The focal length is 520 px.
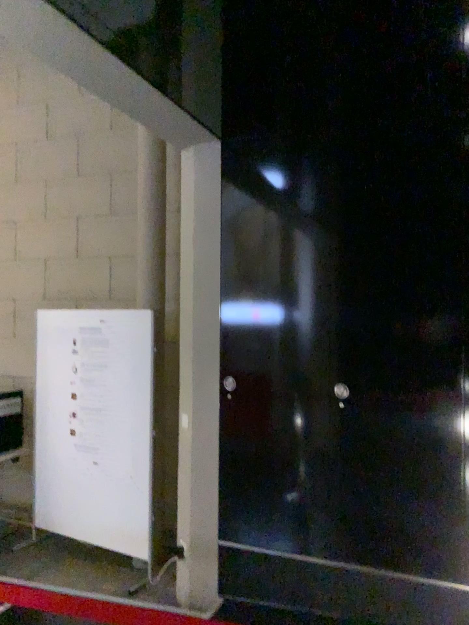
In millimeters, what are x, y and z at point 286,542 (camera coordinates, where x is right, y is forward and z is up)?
(307, 3039, -1387)

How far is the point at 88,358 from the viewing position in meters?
4.11

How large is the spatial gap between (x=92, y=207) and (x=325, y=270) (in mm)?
2830

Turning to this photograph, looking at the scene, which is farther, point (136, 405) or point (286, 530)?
point (136, 405)

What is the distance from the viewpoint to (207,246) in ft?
10.8

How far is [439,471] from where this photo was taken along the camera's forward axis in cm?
271

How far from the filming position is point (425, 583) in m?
2.71

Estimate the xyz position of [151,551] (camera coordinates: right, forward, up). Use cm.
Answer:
(-62, 391, -186)

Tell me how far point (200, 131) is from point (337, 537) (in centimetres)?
246

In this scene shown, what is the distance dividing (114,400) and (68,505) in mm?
1027

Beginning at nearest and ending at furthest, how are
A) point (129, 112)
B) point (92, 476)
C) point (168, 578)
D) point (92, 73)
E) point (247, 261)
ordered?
point (92, 73) → point (129, 112) → point (247, 261) → point (168, 578) → point (92, 476)

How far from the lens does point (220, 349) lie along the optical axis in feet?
10.6

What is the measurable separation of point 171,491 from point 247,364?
5.73 feet

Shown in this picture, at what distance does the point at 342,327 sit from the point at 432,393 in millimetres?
590

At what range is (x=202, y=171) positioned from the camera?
3.31 m

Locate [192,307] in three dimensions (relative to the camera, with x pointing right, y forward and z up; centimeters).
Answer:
(-27, 340, -1)

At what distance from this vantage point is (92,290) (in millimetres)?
4934

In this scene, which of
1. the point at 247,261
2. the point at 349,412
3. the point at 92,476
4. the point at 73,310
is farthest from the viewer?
the point at 73,310

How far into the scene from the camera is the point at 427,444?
2.73 metres

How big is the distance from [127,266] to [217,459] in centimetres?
222

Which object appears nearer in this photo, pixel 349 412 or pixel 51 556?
pixel 349 412

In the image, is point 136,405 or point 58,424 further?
point 58,424

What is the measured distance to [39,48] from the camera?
2.08m
